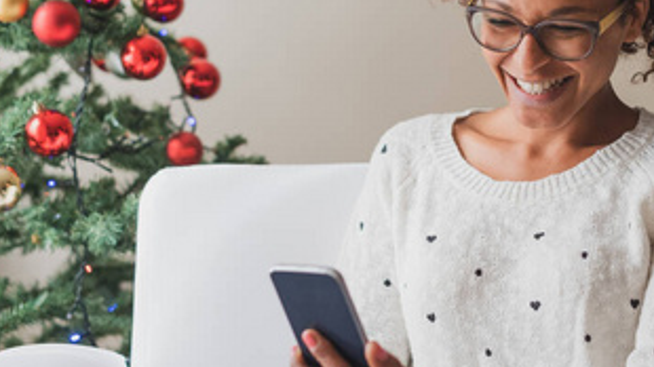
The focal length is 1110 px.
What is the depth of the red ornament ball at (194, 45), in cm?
220.9
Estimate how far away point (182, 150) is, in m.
1.98
